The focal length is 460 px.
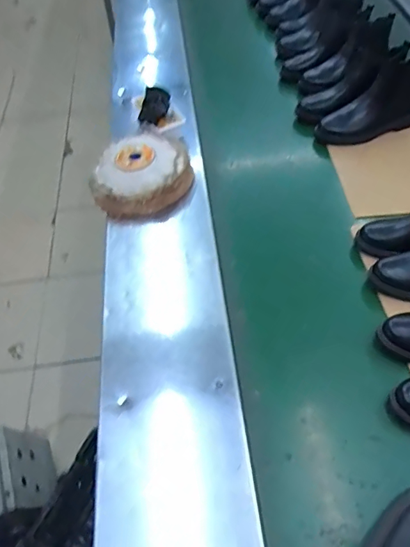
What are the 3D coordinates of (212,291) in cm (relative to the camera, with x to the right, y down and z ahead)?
(1.4, 3.3, 86.6)

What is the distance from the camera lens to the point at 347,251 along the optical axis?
96.6 cm

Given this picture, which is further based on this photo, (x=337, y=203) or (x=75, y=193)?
(x=75, y=193)

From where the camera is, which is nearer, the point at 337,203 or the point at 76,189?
the point at 337,203

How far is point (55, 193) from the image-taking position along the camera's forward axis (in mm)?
2189

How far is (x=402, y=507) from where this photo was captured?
1.658ft

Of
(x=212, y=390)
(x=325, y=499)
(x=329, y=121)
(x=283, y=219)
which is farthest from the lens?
(x=329, y=121)

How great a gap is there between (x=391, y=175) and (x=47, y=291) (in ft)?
4.532

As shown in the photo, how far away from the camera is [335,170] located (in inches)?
42.28

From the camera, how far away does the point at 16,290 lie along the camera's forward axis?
1902 mm

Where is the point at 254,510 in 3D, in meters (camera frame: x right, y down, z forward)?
(0.069, 0.329, 0.647)

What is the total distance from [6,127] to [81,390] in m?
1.674

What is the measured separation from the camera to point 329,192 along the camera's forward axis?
1.008 m

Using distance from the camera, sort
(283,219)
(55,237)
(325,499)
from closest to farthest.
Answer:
1. (325,499)
2. (283,219)
3. (55,237)

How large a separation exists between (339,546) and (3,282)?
1.667 m

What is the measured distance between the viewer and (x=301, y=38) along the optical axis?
1.320 m

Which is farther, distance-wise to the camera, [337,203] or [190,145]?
[190,145]

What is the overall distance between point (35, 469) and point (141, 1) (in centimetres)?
163.4

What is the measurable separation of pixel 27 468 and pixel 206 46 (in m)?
1.334

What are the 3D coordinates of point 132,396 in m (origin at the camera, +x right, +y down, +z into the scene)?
(-0.121, 0.204, 0.769)

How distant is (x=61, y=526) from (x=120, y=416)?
56.6 centimetres

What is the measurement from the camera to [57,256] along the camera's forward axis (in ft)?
6.434

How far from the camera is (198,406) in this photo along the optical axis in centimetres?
74.9
